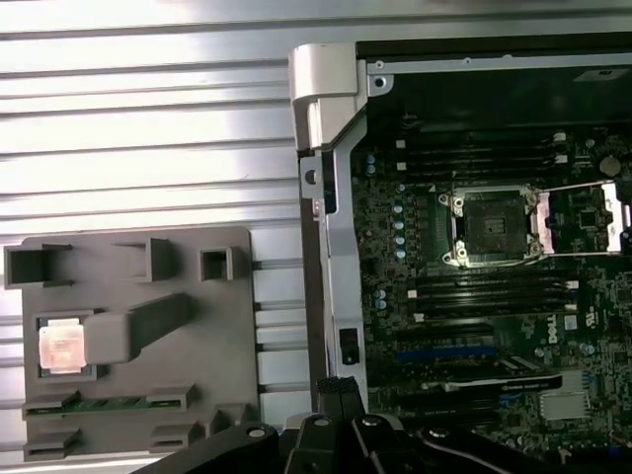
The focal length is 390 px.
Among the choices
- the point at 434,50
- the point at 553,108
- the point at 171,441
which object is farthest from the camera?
the point at 171,441

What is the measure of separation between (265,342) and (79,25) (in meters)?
0.36

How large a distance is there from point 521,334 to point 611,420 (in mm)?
118

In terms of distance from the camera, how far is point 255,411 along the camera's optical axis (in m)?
0.37

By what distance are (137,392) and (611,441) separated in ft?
1.48

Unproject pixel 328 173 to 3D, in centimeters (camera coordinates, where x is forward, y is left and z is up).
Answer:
(23.0, -0.8, 4.0)

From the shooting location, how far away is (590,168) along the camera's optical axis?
1.214 ft

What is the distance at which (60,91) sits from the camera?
0.38 metres

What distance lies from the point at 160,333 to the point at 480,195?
0.30 m

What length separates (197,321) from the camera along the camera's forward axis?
373mm

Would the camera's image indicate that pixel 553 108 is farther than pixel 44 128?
No

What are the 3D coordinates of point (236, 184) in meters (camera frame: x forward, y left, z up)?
(0.384, 0.076, 0.056)

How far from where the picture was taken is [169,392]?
35.7 centimetres

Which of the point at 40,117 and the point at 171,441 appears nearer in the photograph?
the point at 171,441

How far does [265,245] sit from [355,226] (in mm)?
90

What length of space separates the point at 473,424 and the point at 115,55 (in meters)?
0.49

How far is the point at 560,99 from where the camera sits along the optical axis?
0.989ft

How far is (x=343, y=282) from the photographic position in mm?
212

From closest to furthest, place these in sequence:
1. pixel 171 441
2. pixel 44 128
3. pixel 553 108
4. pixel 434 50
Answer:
pixel 434 50 < pixel 553 108 < pixel 171 441 < pixel 44 128

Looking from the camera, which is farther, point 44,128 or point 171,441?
point 44,128

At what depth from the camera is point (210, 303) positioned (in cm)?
37.4

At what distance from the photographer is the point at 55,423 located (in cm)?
36.6

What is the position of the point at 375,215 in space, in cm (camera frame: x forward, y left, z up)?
(36.5, -5.7, 2.3)
